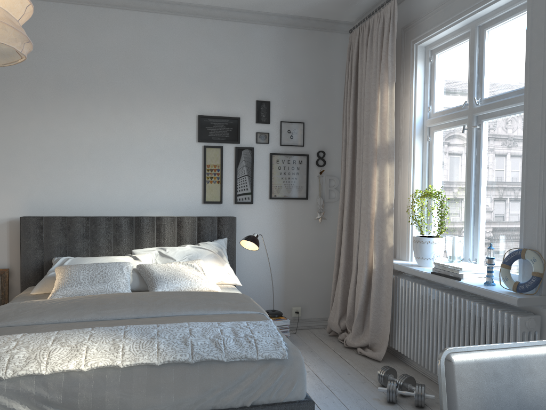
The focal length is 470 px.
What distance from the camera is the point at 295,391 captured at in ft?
6.89

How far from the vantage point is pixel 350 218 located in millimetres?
3974

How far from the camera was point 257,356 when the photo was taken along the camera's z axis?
2.05 m

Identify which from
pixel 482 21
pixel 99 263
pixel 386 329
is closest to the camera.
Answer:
pixel 482 21

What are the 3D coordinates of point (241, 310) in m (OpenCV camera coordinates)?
(-0.18, 0.57, 2.78)

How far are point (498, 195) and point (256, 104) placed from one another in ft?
7.26

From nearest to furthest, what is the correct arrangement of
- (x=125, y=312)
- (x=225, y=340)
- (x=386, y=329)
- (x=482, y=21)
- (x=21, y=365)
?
(x=21, y=365)
(x=225, y=340)
(x=125, y=312)
(x=482, y=21)
(x=386, y=329)

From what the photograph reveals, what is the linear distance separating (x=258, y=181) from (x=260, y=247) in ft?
1.98

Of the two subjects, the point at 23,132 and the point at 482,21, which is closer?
the point at 482,21

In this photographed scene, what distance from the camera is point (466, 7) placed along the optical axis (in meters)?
2.91

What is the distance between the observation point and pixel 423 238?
3.23 meters

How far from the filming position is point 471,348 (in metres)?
1.38

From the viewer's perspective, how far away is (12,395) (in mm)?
1788

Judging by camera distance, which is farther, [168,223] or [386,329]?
[168,223]

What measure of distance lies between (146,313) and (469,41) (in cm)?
262

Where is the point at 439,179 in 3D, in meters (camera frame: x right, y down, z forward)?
(1.20, -0.25, 3.41)

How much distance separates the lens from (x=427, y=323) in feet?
10.1

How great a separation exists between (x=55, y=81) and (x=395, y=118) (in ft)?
8.99

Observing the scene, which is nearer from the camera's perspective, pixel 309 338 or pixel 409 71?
pixel 409 71

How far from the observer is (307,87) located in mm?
4334

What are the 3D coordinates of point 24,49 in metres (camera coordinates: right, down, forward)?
(-0.65, -0.43, 1.23)

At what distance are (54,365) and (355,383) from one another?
1976 millimetres

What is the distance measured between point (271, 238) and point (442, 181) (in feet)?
5.26
